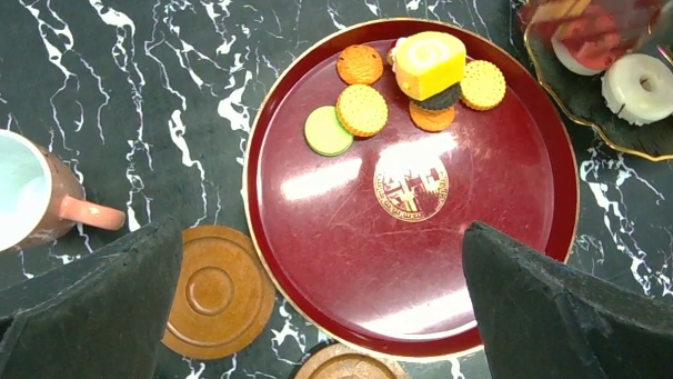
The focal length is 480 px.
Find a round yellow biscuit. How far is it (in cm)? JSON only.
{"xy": [361, 102], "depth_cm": 43.1}
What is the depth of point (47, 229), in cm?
32.6
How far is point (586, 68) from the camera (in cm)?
45.0
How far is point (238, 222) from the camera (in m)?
0.421
